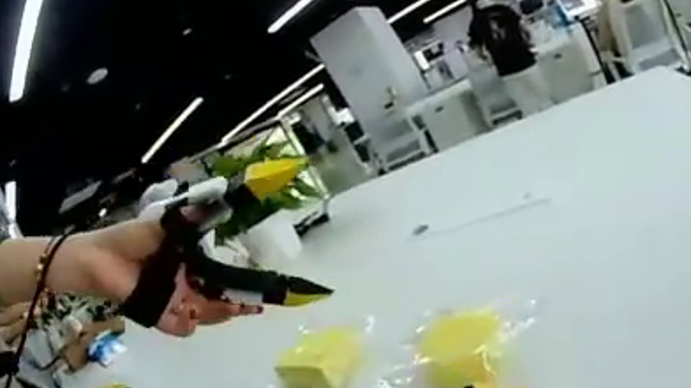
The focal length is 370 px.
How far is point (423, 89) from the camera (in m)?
5.50
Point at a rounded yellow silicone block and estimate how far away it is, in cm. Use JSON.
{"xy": [460, 344], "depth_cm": 28.4}
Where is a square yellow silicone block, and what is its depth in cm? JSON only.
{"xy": [316, 367], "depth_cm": 37.9}
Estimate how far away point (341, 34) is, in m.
5.40
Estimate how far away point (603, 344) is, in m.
0.21
